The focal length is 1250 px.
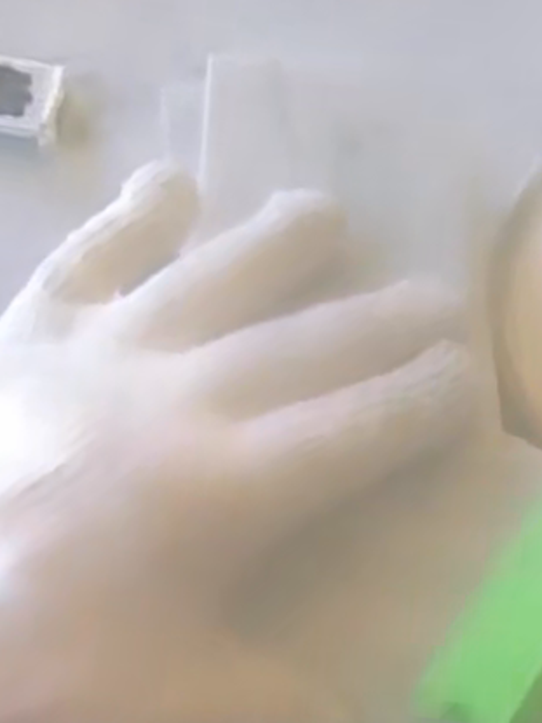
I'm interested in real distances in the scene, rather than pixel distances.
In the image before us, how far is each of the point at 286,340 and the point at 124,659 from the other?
8.3 centimetres

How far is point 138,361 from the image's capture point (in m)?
0.30

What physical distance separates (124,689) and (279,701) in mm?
39

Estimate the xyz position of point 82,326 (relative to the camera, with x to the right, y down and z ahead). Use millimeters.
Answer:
(-45, -9, 308)

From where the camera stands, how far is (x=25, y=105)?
1.554 feet

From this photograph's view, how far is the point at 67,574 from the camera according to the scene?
0.27 m

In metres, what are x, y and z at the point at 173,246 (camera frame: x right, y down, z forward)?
(-0.025, -0.030, 0.326)

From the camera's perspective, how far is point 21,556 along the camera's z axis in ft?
0.88

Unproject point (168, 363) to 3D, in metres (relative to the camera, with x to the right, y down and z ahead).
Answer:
(-0.024, 0.000, 0.299)

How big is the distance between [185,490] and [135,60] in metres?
0.26

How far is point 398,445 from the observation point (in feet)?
0.98

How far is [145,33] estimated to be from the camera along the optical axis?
0.49 meters

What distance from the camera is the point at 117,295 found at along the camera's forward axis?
31.5 cm

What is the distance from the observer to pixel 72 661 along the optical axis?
0.27m

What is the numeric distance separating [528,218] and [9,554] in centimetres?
22.1

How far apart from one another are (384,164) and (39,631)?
162mm

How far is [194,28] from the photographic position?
49.5 centimetres

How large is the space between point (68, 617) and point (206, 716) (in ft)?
0.13
